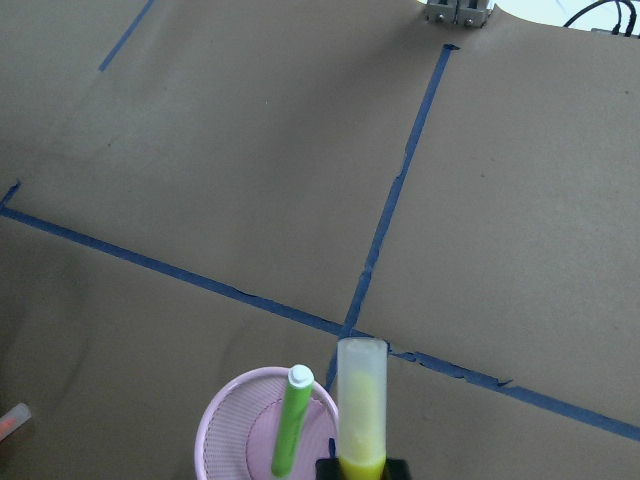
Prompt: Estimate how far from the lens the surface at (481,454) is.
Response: approximately 0.34 m

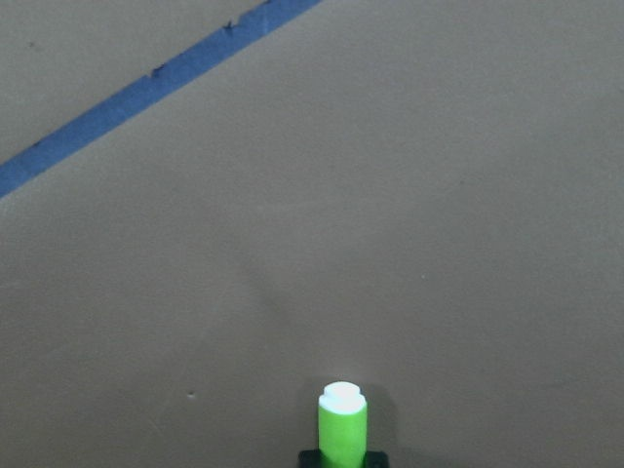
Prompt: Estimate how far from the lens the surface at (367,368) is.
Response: approximately 0.16 m

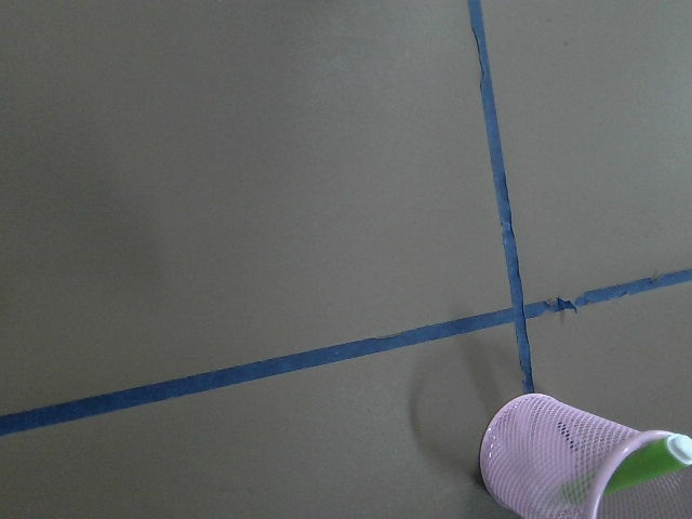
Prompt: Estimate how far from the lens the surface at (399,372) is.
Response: approximately 0.32 m

